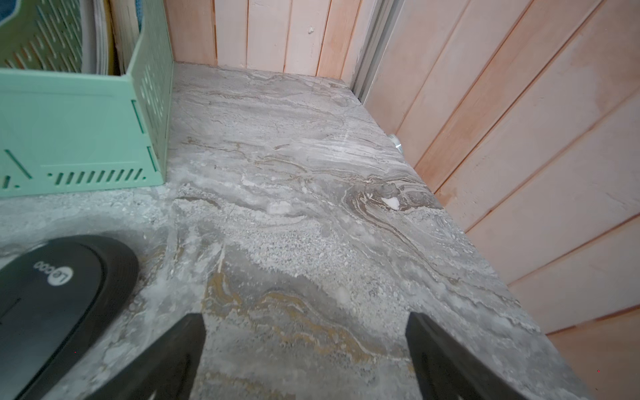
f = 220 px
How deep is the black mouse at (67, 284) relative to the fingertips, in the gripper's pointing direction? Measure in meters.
0.025 meters along the approach axis.

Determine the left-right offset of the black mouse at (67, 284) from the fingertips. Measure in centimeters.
Something like 13.1 centimeters to the left.

